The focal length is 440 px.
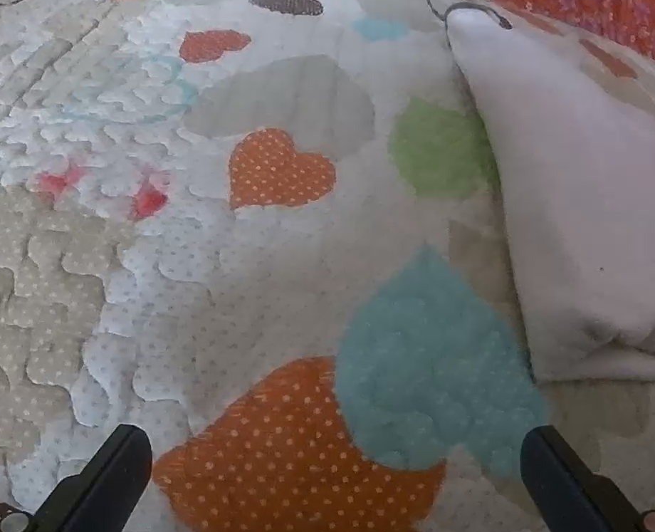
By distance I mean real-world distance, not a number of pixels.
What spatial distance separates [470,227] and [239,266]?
0.108m

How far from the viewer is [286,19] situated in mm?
338

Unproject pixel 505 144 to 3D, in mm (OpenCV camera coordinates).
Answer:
(89, -62, 201)

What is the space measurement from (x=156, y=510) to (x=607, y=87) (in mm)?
503

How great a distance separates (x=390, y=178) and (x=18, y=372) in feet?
0.618

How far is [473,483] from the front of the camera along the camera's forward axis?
0.130 metres

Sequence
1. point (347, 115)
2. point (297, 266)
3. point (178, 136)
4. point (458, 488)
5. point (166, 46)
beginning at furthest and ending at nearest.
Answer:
point (166, 46)
point (347, 115)
point (178, 136)
point (297, 266)
point (458, 488)

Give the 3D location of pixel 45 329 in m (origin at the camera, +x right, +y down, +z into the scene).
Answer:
(-0.107, 0.022, 0.140)

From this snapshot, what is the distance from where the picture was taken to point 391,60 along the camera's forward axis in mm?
304

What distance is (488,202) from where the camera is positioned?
0.212m

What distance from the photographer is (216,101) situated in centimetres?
24.7

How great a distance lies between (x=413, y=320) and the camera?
6.47 inches

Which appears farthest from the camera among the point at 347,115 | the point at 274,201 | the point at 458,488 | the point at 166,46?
the point at 166,46

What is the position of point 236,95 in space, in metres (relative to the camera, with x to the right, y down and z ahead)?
(-0.057, -0.107, 0.254)

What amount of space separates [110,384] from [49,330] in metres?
0.036

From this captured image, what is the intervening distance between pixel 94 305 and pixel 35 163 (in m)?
0.109

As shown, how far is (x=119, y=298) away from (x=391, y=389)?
0.106 m

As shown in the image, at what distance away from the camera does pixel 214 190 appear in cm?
19.6

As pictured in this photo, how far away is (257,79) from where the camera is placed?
0.269 metres

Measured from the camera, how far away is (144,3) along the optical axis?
1.112 ft

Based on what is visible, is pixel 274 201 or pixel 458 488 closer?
pixel 458 488

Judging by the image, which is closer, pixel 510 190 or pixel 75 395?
pixel 75 395

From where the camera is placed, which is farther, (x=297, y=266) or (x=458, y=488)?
(x=297, y=266)
